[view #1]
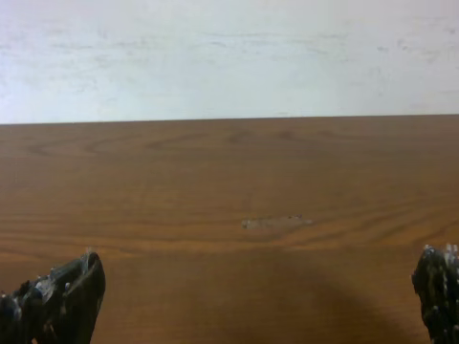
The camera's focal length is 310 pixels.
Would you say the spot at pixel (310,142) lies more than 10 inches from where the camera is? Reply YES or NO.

YES

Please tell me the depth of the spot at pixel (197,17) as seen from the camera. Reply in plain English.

Depth: 20.5 inches.

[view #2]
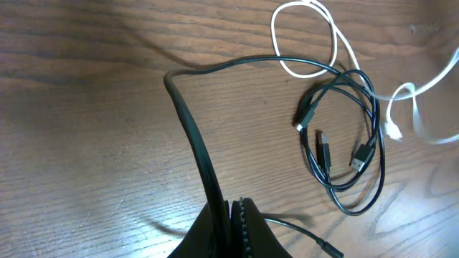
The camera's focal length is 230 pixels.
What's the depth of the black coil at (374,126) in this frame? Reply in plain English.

About 11.7 inches from the camera.

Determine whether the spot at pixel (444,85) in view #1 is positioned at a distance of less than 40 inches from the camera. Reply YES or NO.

YES

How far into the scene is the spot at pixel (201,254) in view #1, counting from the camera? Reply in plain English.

Close to 12.8 inches.

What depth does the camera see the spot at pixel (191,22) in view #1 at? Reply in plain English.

20.7 inches from the camera.

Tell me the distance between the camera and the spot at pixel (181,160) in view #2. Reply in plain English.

About 8.1 inches.

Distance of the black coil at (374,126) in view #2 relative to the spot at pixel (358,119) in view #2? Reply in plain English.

Best guess: 0.9 inches.

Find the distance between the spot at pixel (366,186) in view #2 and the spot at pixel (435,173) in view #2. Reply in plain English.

roughly 6.5 inches

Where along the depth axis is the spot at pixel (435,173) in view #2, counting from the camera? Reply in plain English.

It's about 14.5 inches away.

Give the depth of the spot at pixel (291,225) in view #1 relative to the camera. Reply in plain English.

About 13.9 inches from the camera.

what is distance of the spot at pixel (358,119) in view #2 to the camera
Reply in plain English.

I'd estimate 11.9 inches.

